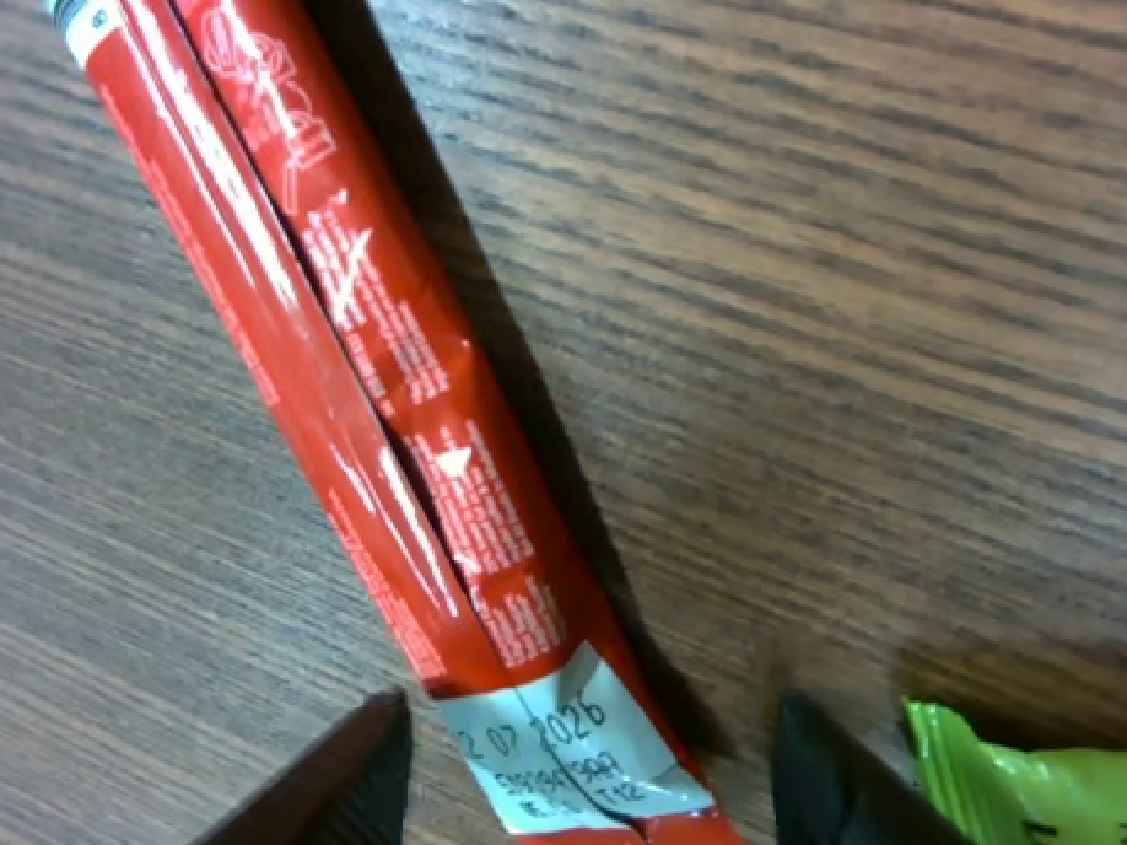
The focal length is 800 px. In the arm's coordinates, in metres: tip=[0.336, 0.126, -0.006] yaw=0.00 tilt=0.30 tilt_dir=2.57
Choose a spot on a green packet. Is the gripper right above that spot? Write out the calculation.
Green packet: at (1113, 792)
Where the gripper would land: (590, 731)
Offset right in the picture ≈ 0.051 m
Offset up in the picture ≈ 0.009 m, after correcting for the viewing angle (in raw pixels, the point is below the landing spot)
Picture right, in the arm's axes = (cos(yaw), sin(yaw)) = (cos(0.00), sin(0.00)) = (1.000, 0.000)
Picture up, in the arm's axes = (-sin(yaw), cos(yaw)) = (0.000, 1.000)
Move = offset right × picture right + offset up × picture up = 0.051 × (1.000, 0.000) + 0.009 × (0.000, 1.000) = (0.051, 0.009) m
Target = tip + move = (0.336, 0.126) + (0.051, 0.009) = (0.387, 0.135) m
Length of the move = √(0.051² + 0.009²) = 0.052 m
Lined up (within 0.02 m)? 0.052 ≥ 0.02, so no
